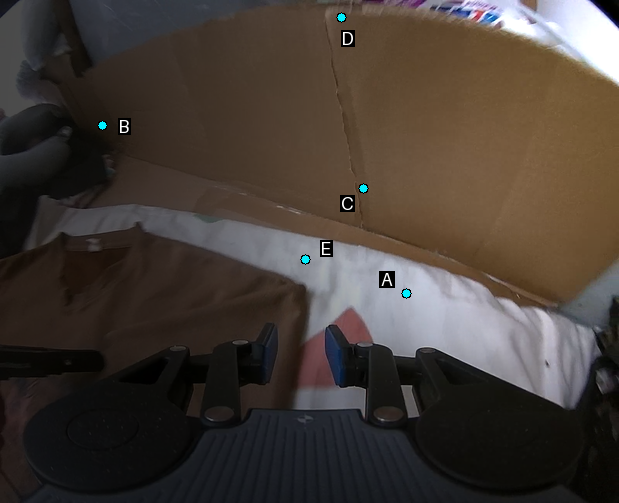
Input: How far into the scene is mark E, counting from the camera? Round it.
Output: approx. 26 centimetres
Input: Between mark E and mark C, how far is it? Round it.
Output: approx. 8 centimetres
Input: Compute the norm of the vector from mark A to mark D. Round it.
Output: approx. 20 centimetres
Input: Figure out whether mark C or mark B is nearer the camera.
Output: mark C
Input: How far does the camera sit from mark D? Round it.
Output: approx. 11 centimetres
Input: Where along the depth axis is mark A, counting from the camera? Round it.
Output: approx. 22 centimetres
